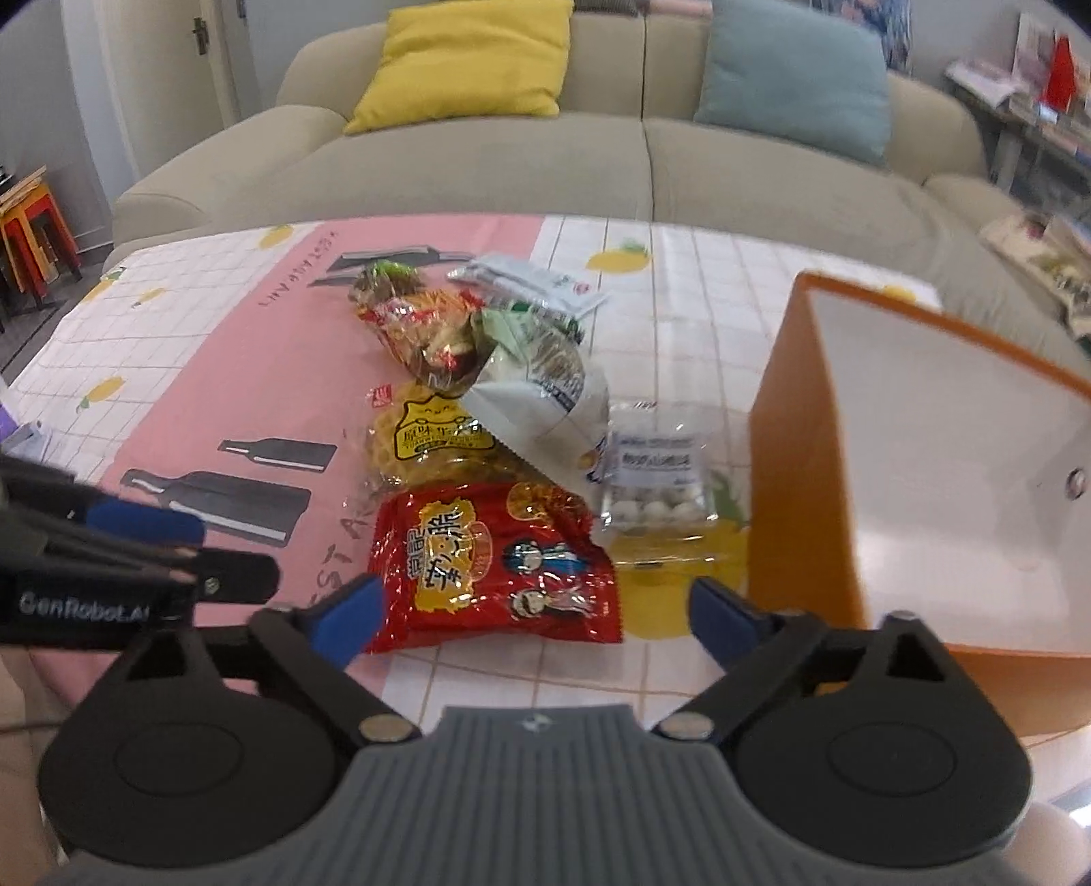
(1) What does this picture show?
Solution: A gripper reaches towards a pile of packaged snacks on a cloth-covered table, with an open box to the right and a sofa behind.
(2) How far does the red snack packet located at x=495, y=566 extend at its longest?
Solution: About 120 mm
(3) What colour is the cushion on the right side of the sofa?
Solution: The cushion on the right side of the sofa is light blue.
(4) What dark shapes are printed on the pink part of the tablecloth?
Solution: Bottle shapes
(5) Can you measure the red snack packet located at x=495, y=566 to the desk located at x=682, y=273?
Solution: About 358 mm
